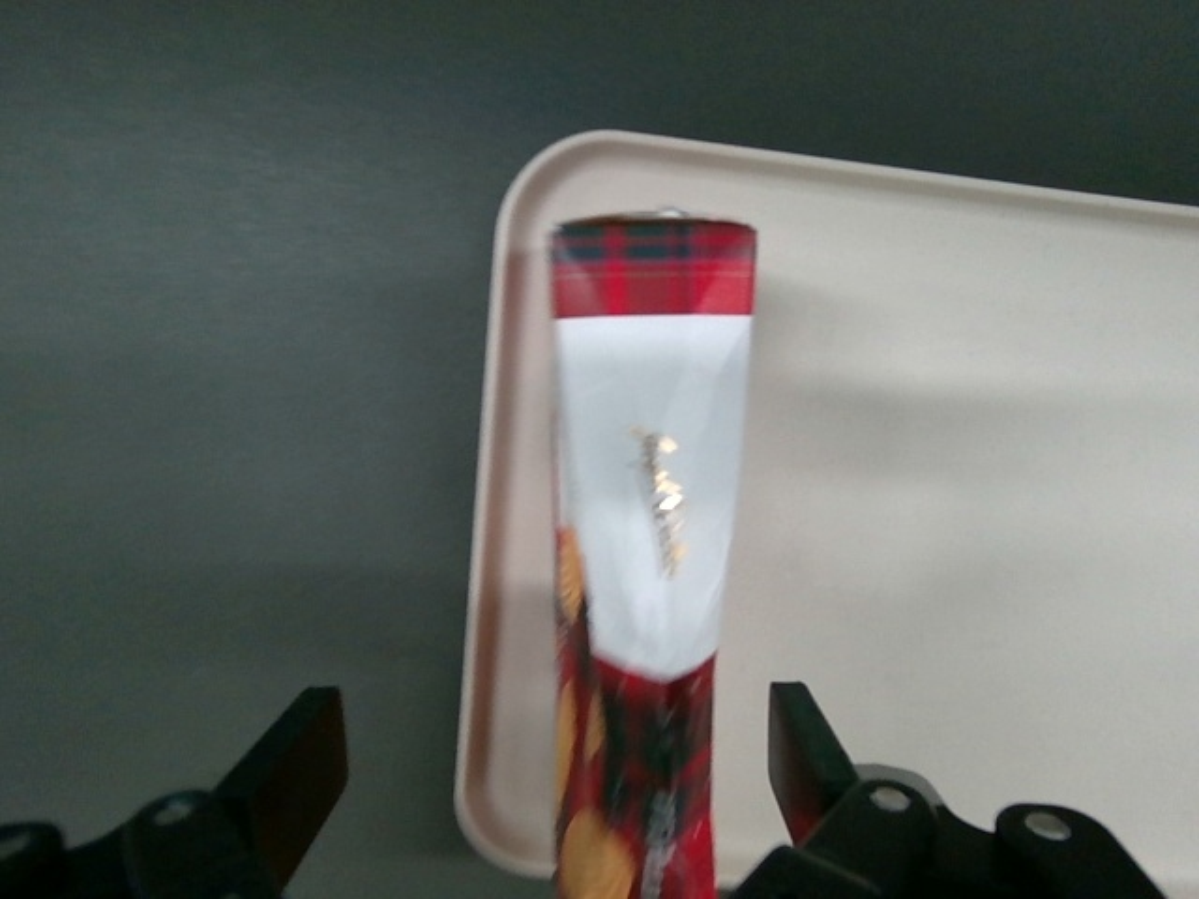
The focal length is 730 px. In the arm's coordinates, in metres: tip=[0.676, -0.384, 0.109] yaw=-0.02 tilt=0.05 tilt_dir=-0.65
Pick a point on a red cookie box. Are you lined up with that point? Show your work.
Red cookie box: pixel (652, 489)
Going straight down, the gripper lands at: (551, 683)
Error right in the image ≈ 0.021 m
Error up in the image ≈ 0.048 m
Image right, in the arm's axes = (cos(yaw), sin(yaw)) = (cos(-0.02), sin(-0.02)) = (1.000, -0.020)
Image up, in the arm's axes = (-sin(yaw), cos(yaw)) = (0.020, 1.000)
Move = error right × image right + error up × image up = 0.021 × (1.000, -0.020) + 0.048 × (0.020, 1.000) = (0.022, 0.048) m
New position = tip + move = (0.676, -0.384) + (0.022, 0.048) = (0.698, -0.336) m
Length of the move = √(0.022² + 0.048²) = 0.053 m
Lined up (within 0.02 m)? 0.053 ≥ 0.02, so no
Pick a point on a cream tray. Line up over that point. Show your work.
Cream tray: pixel (937, 469)
Going straight down, the gripper lands at: (551, 683)
Error right in the image ≈ 0.136 m
Error up in the image ≈ 0.028 m
Image right, in the arm's axes = (cos(yaw), sin(yaw)) = (cos(-0.02), sin(-0.02)) = (1.000, -0.020)
Image up, in the arm's axes = (-sin(yaw), cos(yaw)) = (0.020, 1.000)
Move = error right × image right + error up × image up = 0.136 × (1.000, -0.020) + 0.028 × (0.020, 1.000) = (0.137, 0.025) m
New position = tip + move = (0.676, -0.384) + (0.137, 0.025) = (0.813, -0.359) m
Length of the move = √(0.137² + 0.025²) = 0.139 m
Lined up before the move (within 0.02 m)? 0.139 ≥ 0.02, so no
